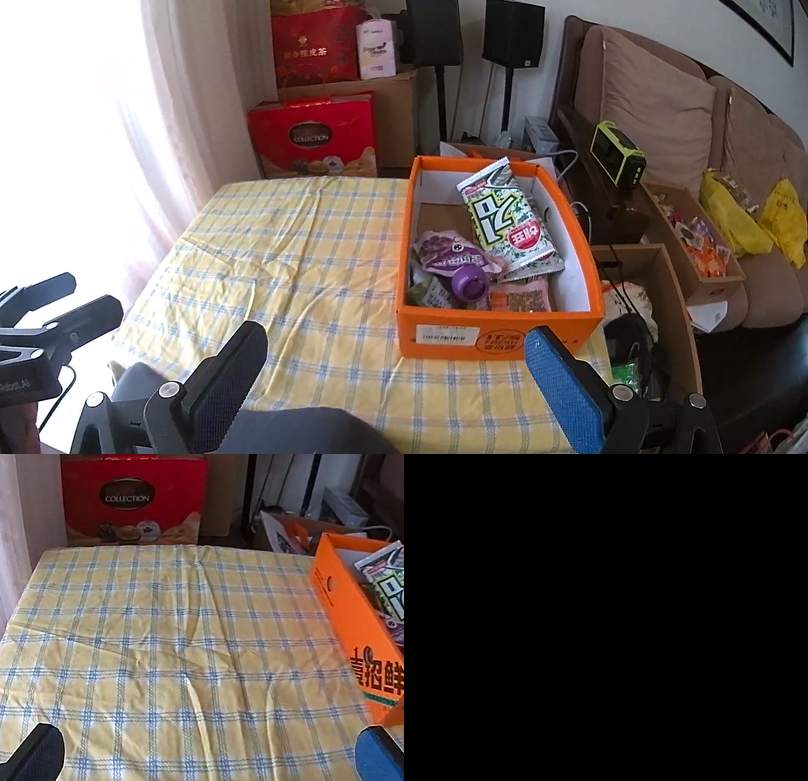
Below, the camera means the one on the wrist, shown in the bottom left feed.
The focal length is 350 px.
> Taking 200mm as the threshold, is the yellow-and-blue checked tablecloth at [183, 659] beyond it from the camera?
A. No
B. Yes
B
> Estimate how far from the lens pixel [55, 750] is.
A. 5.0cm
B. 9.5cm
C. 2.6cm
B
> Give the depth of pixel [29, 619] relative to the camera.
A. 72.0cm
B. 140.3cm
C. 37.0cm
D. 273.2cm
C
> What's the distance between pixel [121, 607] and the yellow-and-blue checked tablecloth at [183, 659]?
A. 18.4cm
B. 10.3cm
B
